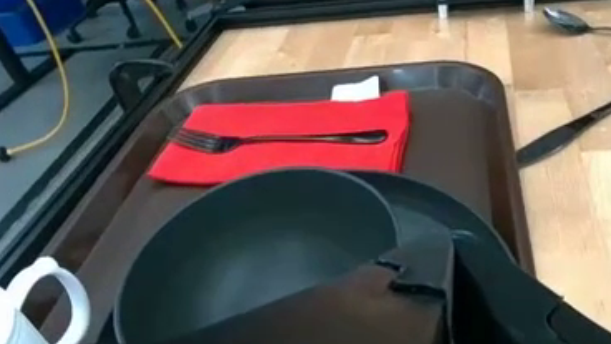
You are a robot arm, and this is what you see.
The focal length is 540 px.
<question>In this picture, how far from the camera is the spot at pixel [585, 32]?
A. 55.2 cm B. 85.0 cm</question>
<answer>A. 55.2 cm</answer>
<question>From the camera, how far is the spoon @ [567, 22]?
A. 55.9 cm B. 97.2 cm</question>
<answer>A. 55.9 cm</answer>
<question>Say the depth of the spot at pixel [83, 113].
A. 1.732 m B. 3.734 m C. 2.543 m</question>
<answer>C. 2.543 m</answer>
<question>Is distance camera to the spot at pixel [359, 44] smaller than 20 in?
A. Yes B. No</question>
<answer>B. No</answer>
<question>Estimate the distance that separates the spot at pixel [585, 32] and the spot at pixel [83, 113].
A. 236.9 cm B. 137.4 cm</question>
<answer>A. 236.9 cm</answer>
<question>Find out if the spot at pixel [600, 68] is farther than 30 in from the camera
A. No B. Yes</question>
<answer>A. No</answer>
